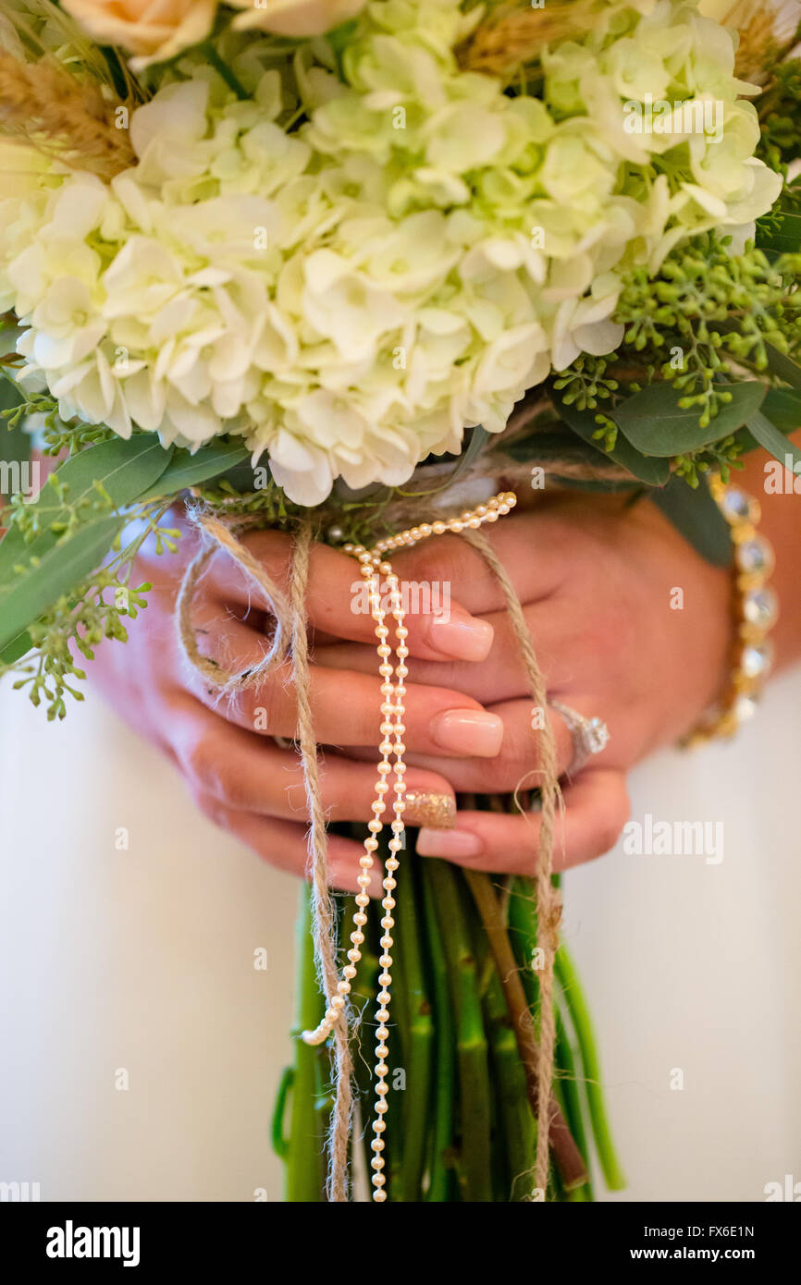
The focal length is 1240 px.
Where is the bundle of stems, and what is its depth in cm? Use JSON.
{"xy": [452, 1051], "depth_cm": 32.5}
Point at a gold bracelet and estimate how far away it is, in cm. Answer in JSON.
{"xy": [745, 615], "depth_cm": 37.1}
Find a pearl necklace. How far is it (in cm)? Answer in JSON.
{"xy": [378, 804], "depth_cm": 29.6}
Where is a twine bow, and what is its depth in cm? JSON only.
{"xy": [315, 836], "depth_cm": 29.2}
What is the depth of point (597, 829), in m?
0.33
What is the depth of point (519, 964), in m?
0.33
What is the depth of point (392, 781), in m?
0.31
